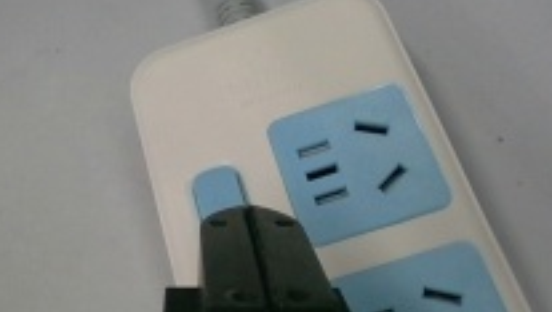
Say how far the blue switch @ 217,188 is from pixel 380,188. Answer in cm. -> 3.8 centimetres.
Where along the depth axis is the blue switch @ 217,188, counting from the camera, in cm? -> 14.0 centimetres.
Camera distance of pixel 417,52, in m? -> 0.187 metres.
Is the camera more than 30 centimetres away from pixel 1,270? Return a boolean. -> False
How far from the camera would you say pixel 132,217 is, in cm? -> 17.1 centimetres.
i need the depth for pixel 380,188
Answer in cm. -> 13.8 centimetres.
